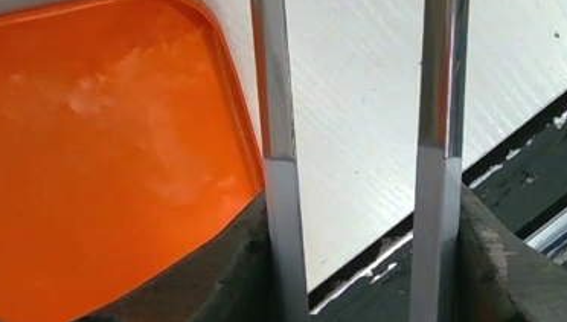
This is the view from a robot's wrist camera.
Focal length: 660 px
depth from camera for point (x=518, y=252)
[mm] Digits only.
99

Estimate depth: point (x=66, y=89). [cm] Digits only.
23.5

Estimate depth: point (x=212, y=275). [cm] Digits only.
9.5

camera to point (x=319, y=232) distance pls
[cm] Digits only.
28.7

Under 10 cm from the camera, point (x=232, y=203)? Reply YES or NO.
NO

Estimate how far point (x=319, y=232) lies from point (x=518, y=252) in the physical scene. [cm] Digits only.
19.0

